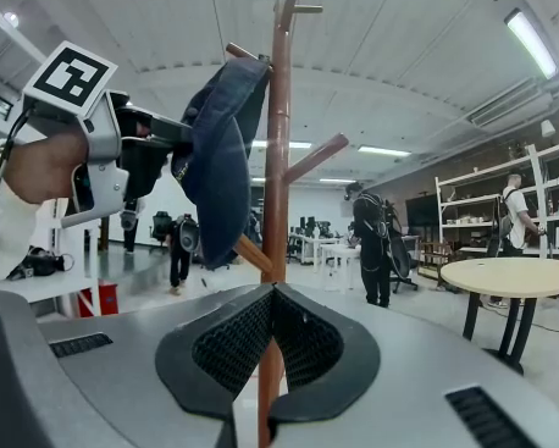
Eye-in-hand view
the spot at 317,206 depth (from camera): 4718 mm
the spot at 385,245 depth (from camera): 1841 mm
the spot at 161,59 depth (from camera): 1312 mm
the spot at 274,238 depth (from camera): 217 mm
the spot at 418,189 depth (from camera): 3684 mm
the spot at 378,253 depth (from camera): 1827 mm
